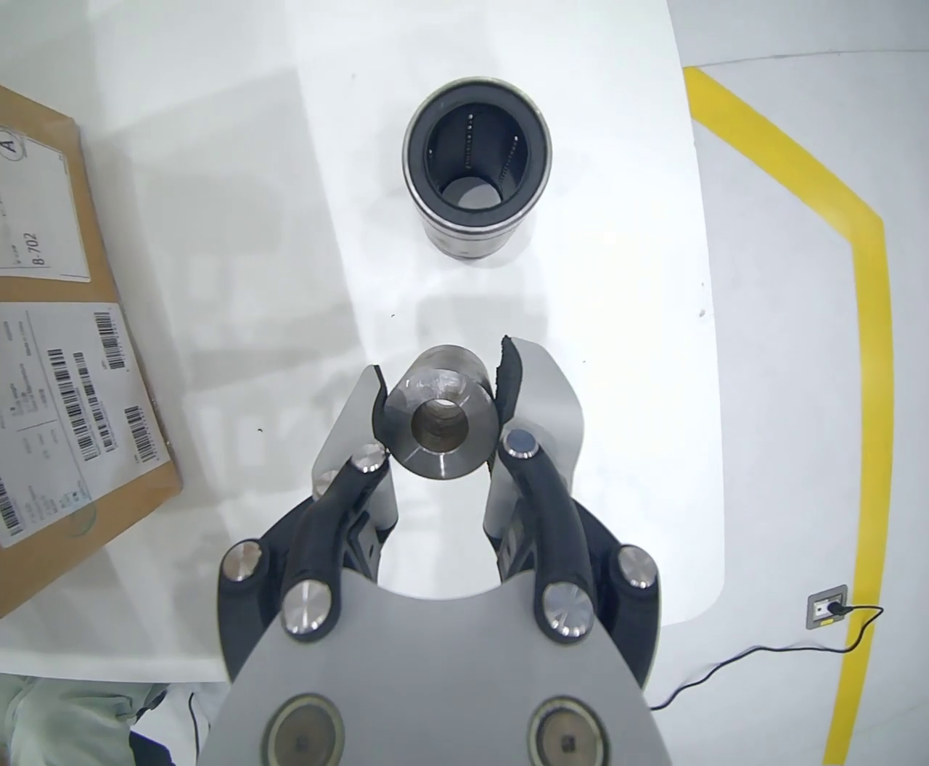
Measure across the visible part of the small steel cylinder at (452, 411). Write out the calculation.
Physical size ≈ 3.4 cm
Edge pixels: (384, 416), (495, 409)
Size in the image = √((495 - 384)² + (416 - 409)²) = 111 px
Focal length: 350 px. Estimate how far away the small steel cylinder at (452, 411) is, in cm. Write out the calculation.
Depth = focal length · physical size / size in the image = 350 · 3.4 / 111 = 10.7 cm
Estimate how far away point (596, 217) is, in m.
0.182
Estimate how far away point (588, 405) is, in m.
0.200
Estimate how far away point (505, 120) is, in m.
0.117
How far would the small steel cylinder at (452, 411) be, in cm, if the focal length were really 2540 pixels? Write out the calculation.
Depth = focal length · physical size / size in the image = 2540 · 3.4 / 111 = 77.8 cm
